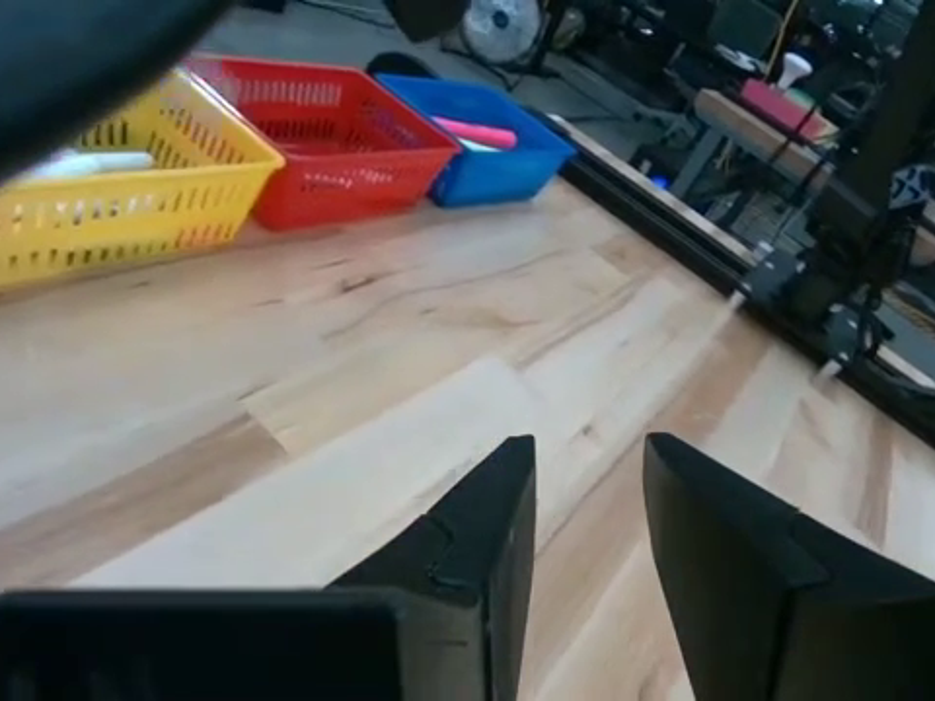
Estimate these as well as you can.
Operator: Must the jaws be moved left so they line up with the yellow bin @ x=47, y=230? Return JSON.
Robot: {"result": true}
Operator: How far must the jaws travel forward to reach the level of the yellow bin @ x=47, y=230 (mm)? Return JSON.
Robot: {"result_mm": 152}
